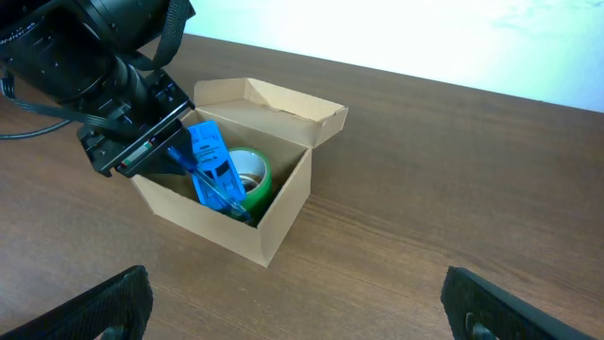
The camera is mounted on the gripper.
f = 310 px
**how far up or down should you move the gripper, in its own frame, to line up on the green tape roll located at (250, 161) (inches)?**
3.9 inches down

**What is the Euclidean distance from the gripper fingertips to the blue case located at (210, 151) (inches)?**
12.7 inches

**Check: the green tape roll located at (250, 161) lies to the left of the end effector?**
yes

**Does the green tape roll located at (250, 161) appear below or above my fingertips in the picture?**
above

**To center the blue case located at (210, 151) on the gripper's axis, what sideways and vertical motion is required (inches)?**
4.5 inches left and 2.8 inches down

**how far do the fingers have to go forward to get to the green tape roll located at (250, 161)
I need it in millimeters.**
322 millimeters

